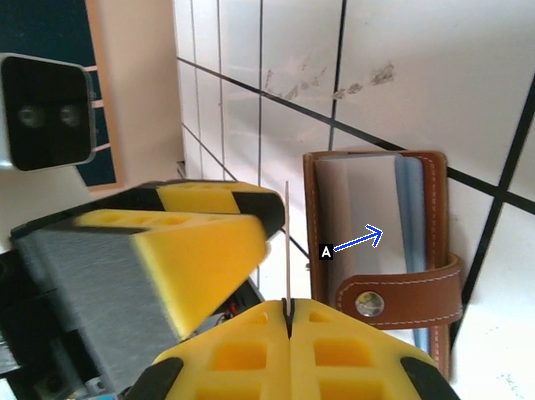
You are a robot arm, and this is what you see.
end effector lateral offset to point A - Right: 4.0 cm.
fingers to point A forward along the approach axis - 5.9 cm.
